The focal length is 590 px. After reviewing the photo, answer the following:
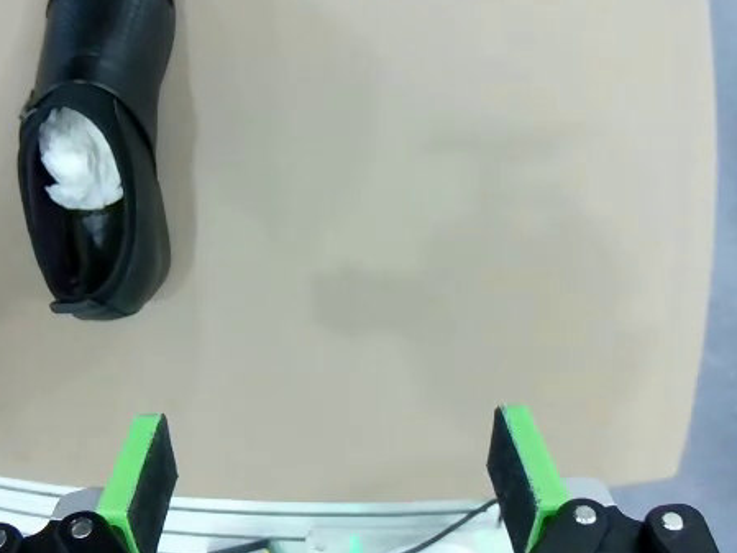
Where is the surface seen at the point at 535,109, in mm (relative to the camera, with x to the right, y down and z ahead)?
(111, -109, 373)

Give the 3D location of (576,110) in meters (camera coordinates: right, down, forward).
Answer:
(0.141, -0.109, 0.374)

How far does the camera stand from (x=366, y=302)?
38.7 centimetres

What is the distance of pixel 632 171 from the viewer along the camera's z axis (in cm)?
38.3

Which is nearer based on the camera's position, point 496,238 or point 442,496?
point 496,238

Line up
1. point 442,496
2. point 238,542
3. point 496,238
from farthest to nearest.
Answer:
point 238,542
point 442,496
point 496,238

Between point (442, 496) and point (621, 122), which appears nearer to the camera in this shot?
point (621, 122)

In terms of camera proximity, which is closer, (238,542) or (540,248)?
(540,248)

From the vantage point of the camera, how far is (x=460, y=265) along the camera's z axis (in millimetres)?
387

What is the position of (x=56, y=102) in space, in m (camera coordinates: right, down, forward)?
(-0.158, -0.088, 0.266)

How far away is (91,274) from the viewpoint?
0.293 metres

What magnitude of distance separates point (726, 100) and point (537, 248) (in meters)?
1.263

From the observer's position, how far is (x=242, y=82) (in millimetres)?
358

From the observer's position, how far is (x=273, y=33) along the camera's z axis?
1.161 feet

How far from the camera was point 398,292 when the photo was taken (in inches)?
15.25

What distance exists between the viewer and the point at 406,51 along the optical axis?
362 millimetres

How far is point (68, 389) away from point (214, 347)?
11.7cm

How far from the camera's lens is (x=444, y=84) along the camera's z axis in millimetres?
367

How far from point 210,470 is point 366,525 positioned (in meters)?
0.208

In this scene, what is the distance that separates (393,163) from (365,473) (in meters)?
0.214

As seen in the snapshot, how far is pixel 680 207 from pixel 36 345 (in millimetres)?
471

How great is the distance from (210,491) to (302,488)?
2.65 inches

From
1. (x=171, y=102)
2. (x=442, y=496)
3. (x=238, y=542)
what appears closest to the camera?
(x=171, y=102)
